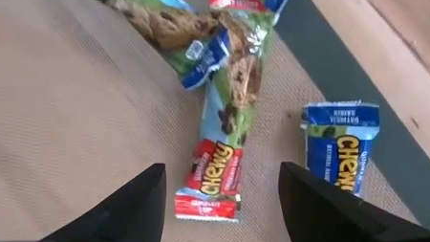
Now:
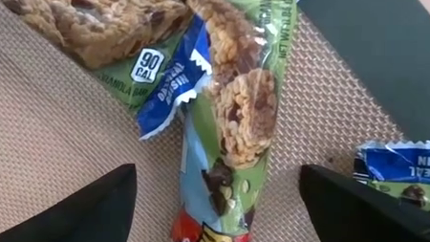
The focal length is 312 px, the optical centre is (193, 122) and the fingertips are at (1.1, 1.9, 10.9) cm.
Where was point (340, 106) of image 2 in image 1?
[294, 84]
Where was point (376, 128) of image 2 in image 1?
[313, 97]
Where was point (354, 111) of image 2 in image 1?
[301, 87]
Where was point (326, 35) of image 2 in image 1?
[289, 46]
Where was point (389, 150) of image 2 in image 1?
[319, 107]
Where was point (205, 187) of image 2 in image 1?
[219, 120]
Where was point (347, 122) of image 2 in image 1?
[298, 93]
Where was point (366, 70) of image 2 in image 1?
[309, 64]
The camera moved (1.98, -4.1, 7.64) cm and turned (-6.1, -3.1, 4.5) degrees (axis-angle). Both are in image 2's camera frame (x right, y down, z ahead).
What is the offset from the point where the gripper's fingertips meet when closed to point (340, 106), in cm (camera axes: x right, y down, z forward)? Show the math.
Same point in image 1: (294, 84)
Lens distortion: small
With the camera's turn undone = (294, 84) rotated by (6.1, 3.1, -4.5) degrees = (311, 40)
Shift in y = 40 - 106 = -66 px
Pixels from centre = 40 - 122 = -82 px
Depth = (focal length · move down - pixels from centre · move ahead) / shift = (312 · (-4.1) - (-82) · 7.64) / (-66) = (-1279.2 - (-626.48)) / (-66) = -652.72 / (-66) = 9.9 cm
Right of the camera = (x - centre x) · depth / focal length = (340 - 193) · 9.9 / 312 = 4.7 cm
Down from the camera = (y - centre y) · depth / focal length = (106 - 122) · 9.9 / 312 = -0.5 cm
From the fingertips = (right, down, depth) - fingertips = (4.7, -0.5, 9.9) - (1.1, 1.9, 10.9) = (3.6, -2.4, -1.0) cm
Between the fingers? no
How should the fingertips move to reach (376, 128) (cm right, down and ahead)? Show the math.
Same point in image 1: (313, 97)
Lens distortion: small
With the camera's turn undone = (313, 97) rotated by (6.1, 3.1, -4.5) degrees = (331, 52)
Shift in y = 52 - 128 = -76 px
Pixels from centre = 52 - 122 = -70 px
Depth = (focal length · move down - pixels from centre · move ahead) / shift = (312 · (-4.1) - (-70) · 7.64) / (-76) = (-1279.2 - (-534.8)) / (-76) = -744.4 / (-76) = 9.8 cm
Right of the camera = (x - centre x) · depth / focal length = (376 - 193) · 9.8 / 312 = 5.7 cm
Down from the camera = (y - centre y) · depth / focal length = (128 - 122) · 9.8 / 312 = 0.2 cm
From the fingertips = (right, down, depth) - fingertips = (5.7, 0.2, 9.8) - (1.1, 1.9, 10.9) = (4.6, -1.7, -1.1) cm
Between the fingers? no
